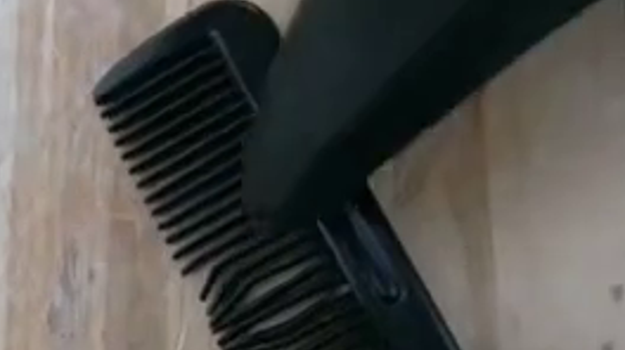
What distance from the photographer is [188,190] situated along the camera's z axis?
110mm

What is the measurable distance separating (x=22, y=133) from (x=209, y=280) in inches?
1.51

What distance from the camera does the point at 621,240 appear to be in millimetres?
107

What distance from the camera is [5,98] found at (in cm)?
11.8

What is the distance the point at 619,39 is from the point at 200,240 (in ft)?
0.219

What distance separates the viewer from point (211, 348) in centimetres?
11.4

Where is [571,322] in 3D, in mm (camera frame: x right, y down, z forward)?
(37, 21, 106)

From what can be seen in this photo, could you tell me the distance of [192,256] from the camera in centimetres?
10.9

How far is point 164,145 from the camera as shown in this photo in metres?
0.111

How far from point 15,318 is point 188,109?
0.141ft

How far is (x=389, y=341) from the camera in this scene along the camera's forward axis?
0.332ft

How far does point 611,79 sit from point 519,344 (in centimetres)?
4.0

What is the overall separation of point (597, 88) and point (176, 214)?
0.063 metres

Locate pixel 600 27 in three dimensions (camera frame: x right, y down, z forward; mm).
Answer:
(41, -21, 110)

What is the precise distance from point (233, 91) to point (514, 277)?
0.160 feet

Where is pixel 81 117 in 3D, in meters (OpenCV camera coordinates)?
(-0.036, -0.009, 0.118)

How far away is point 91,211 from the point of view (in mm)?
116

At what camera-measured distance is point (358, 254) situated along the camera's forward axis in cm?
10.2
